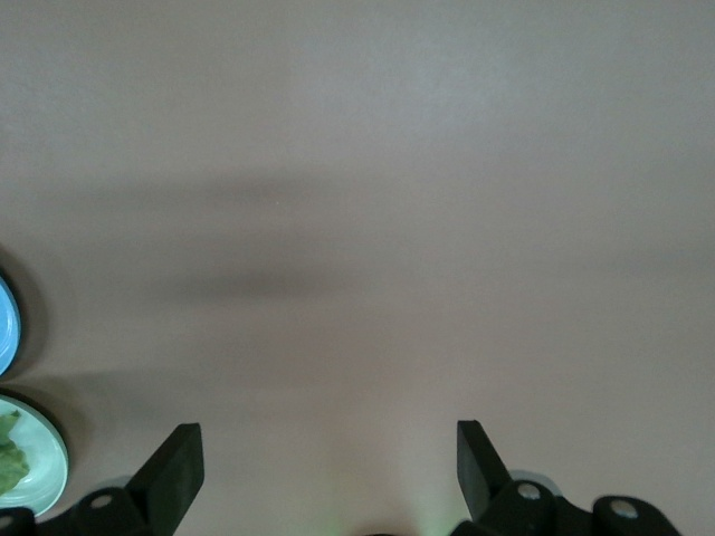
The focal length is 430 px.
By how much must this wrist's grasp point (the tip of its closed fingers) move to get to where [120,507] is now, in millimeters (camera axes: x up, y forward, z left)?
(4, -64, 45)

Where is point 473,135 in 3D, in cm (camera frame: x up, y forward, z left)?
(14.0, 44.9, -11.7)

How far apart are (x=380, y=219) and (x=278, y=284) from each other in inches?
5.45

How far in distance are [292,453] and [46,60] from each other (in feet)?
1.722

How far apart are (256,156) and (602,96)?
362 millimetres

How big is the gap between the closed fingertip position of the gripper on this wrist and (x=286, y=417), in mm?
424

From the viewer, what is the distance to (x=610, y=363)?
1.782 ft

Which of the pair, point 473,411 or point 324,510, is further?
point 324,510

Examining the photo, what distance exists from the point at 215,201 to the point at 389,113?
0.207 metres

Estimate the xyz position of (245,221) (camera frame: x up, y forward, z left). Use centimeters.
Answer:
(5.3, 47.3, 12.6)

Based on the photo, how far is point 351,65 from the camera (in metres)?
0.424

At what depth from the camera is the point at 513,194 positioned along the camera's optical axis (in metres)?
0.471

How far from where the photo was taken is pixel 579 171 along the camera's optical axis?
1.520 ft

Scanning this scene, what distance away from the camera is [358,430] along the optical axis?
568 millimetres

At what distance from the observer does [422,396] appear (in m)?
0.553

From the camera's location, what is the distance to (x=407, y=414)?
22.12 inches

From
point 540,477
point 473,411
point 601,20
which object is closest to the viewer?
point 601,20

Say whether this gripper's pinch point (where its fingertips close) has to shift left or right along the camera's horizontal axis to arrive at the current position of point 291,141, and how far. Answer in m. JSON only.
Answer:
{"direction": "left", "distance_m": 0.061}

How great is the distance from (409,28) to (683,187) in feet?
1.128

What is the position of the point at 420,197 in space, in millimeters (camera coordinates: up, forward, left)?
(79, 469, -65)

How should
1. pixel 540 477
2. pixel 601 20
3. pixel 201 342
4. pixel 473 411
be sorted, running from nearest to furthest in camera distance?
pixel 601 20 → pixel 201 342 → pixel 473 411 → pixel 540 477

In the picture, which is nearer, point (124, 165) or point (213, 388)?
point (124, 165)

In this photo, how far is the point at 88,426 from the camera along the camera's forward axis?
557mm

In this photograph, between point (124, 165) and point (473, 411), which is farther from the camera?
point (473, 411)

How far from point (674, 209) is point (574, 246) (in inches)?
4.52

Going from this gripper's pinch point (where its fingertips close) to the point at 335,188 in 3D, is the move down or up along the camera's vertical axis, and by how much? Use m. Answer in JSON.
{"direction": "up", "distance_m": 0.147}

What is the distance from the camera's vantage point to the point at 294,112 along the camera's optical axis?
1.436 feet
